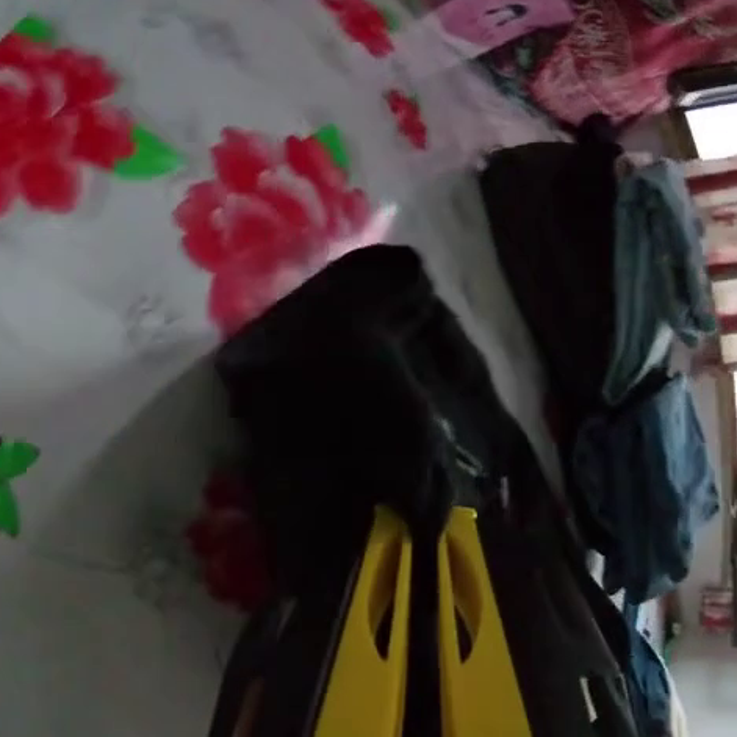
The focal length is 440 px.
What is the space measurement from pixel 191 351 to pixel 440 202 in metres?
0.40

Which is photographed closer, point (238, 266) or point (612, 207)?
point (238, 266)

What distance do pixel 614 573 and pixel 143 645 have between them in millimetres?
821

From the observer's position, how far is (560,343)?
675mm

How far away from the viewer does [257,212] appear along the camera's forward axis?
31.7 centimetres

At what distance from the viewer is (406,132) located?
0.52m

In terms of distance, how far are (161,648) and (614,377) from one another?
68.5 centimetres

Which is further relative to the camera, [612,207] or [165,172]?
[612,207]

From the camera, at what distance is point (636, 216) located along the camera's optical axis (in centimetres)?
53.2

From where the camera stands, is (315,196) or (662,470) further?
(662,470)

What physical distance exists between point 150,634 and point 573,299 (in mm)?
657

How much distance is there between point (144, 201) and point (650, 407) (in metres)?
0.69

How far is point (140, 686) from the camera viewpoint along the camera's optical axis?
166 millimetres

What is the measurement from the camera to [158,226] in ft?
0.83

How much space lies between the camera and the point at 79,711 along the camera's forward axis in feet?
0.46

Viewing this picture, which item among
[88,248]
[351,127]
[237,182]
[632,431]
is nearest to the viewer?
[88,248]

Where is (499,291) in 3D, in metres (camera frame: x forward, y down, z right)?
(0.639, -0.119, 0.188)

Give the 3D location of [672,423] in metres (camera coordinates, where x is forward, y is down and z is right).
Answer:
(0.611, 0.062, 0.495)

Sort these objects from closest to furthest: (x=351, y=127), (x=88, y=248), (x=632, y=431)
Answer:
(x=88, y=248) < (x=351, y=127) < (x=632, y=431)

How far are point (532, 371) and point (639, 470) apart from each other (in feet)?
0.78

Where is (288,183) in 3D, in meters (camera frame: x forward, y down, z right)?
(0.347, -0.149, -0.065)

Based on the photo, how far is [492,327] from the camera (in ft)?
1.94

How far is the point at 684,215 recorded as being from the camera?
1.647 feet
